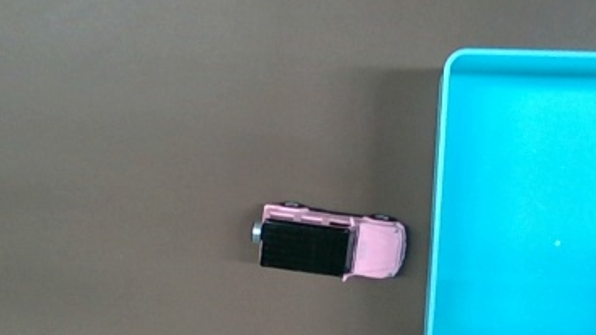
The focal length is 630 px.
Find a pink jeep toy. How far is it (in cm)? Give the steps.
Pixel: (300, 238)
Opposite edges: (254, 231), (404, 253)
Size in pixels = sqrt((404 - 254)**2 + (253 - 231)**2) = 152 px
Actual size ~ 12.7 cm
Depth = focal length * actual size / size in pixels = 630 * 12.7 / 152 = 52.6 cm
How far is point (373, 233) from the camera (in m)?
0.520
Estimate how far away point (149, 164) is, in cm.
55.3
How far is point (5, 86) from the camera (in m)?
0.543
